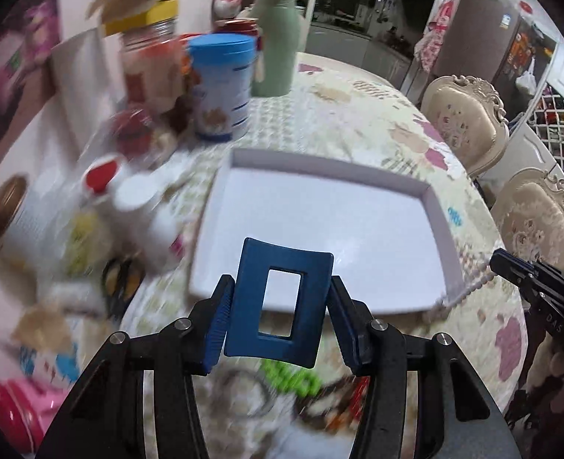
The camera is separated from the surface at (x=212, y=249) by 25.2 cm.
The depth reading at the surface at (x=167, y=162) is 28.2 cm.
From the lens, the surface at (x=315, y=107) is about 46.6 cm away.
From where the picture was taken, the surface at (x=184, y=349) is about 6.5 cm away.
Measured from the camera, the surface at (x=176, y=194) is 28.8 cm away.
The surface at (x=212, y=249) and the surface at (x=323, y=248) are 13.1 cm apart.
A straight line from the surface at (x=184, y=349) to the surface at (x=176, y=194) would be 26.4 cm long.
